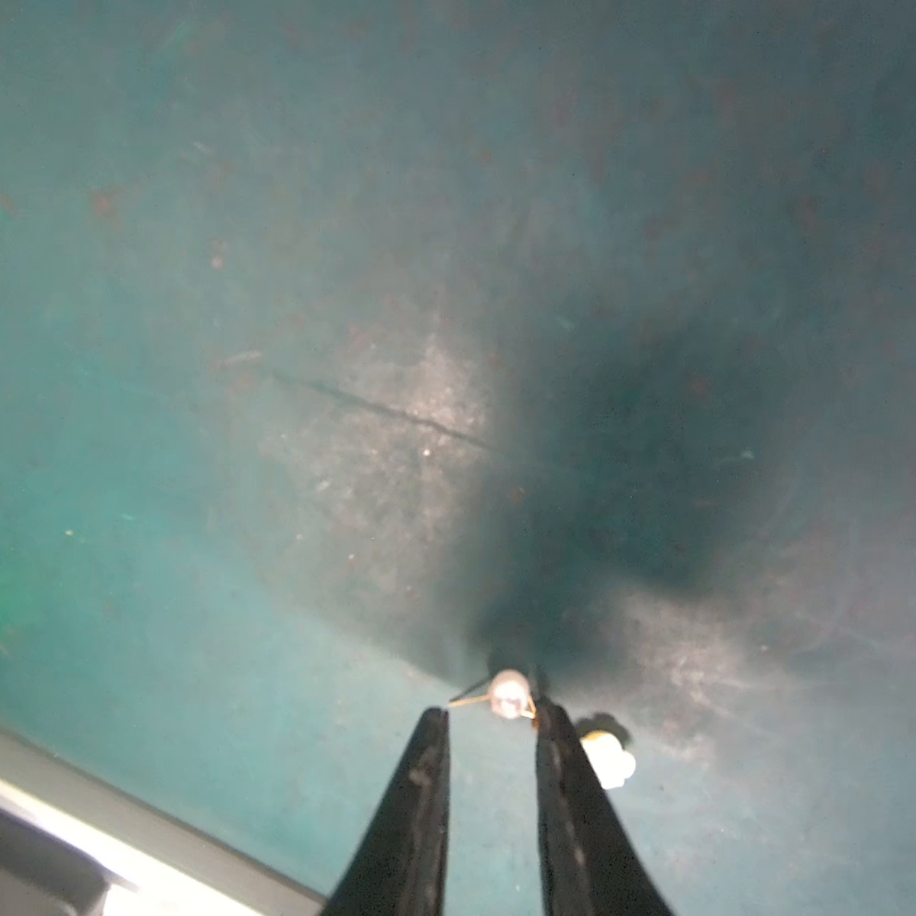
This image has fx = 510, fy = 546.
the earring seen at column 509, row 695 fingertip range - 0.01m
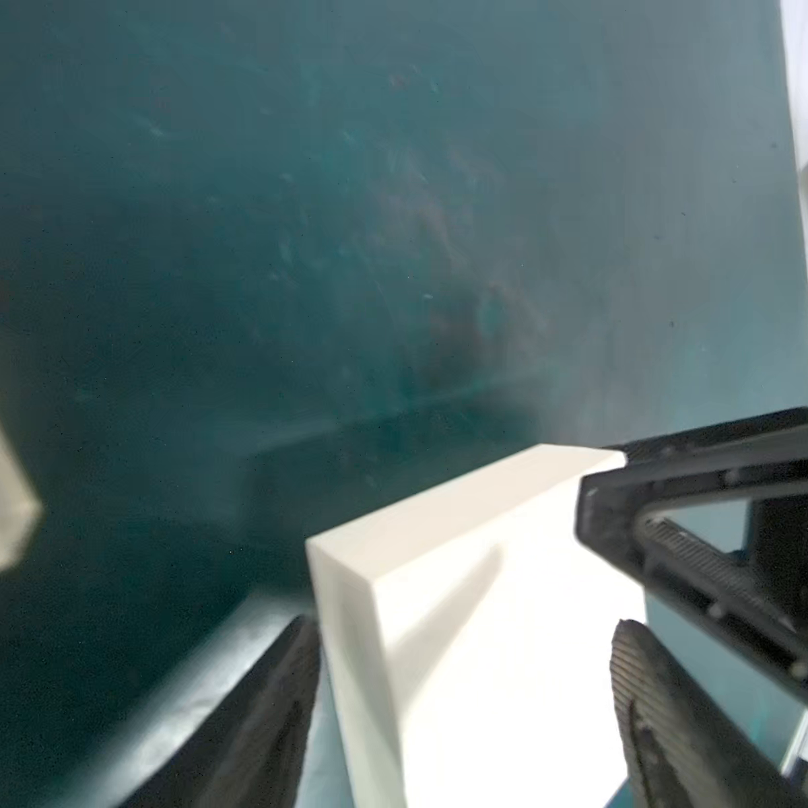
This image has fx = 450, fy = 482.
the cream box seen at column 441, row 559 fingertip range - 0.02m
